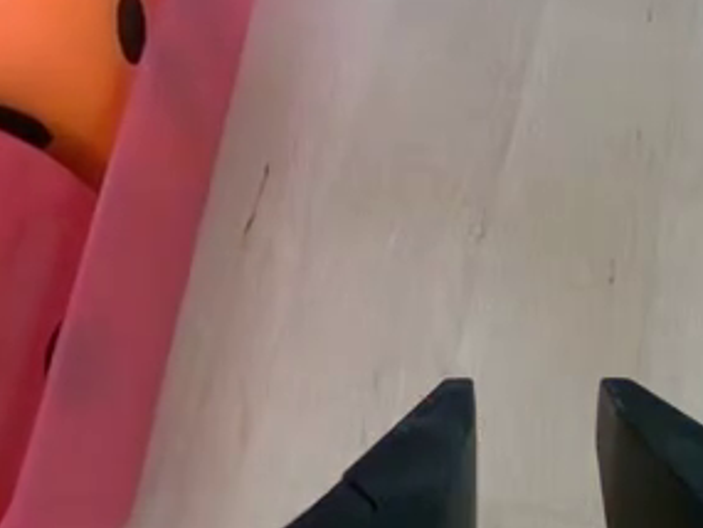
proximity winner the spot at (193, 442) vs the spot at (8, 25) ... spot at (8, 25)
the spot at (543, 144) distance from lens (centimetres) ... 25.4
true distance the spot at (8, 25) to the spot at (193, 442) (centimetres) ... 11.3
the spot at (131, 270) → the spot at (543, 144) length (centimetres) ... 13.5
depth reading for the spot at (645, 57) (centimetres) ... 26.4
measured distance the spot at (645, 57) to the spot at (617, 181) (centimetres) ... 5.0
